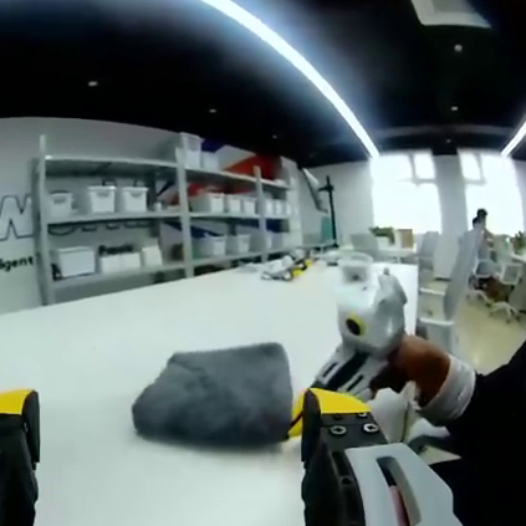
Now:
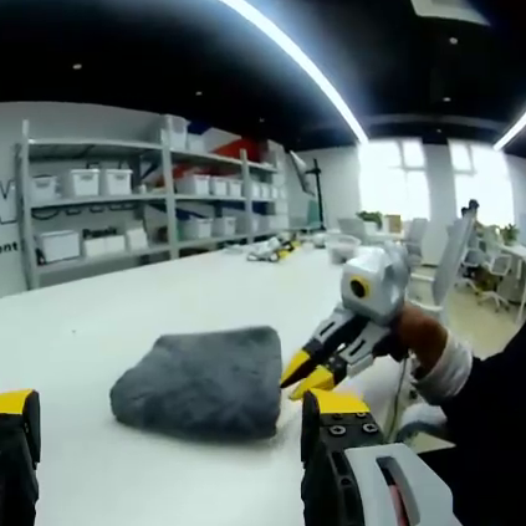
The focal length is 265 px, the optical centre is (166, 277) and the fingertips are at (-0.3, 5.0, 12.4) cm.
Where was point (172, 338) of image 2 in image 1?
[185, 355]
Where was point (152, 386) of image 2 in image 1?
[171, 399]
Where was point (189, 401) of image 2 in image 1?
[207, 412]
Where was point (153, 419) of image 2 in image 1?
[173, 431]
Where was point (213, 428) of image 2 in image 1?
[229, 437]
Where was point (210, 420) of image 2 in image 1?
[227, 430]
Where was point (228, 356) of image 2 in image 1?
[240, 370]
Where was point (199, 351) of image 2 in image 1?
[212, 366]
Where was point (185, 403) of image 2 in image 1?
[203, 415]
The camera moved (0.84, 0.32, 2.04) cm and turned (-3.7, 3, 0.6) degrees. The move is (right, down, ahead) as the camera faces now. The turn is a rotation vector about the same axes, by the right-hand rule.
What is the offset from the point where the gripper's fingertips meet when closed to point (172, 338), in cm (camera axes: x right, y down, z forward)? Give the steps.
Match in image 1: (185, 355)
Lens distortion: small
Without the rotation = (185, 355) rotated by (3.7, -3, -0.6) degrees = (172, 336)
Disparity in y = 336 − 338 = -2 px, too small to triangulate
Depth by eye ≈ 38.6 cm
Right of the camera ≈ 0.8 cm
Down from the camera ≈ 9.1 cm
Offset = (right, down, depth) − fingertips = (0.8, 9.1, 38.6) − (-0.3, 5.0, 12.4) = (1.1, 4.1, 26.2) cm
Between the fingers? no
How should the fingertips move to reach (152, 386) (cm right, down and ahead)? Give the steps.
Match in image 1: (171, 399)
Lens distortion: small
Without the rotation = (171, 399) rotated by (3.7, -3, -0.6) degrees = (158, 379)
Disparity in y = 379 − 386 = -7 px, too small to triangulate
Depth by eye ≈ 28.2 cm
Right of the camera ≈ -1.7 cm
Down from the camera ≈ 12.3 cm
Offset = (right, down, depth) − fingertips = (-1.7, 12.3, 28.2) − (-0.3, 5.0, 12.4) = (-1.4, 7.3, 15.8) cm
Between the fingers? no
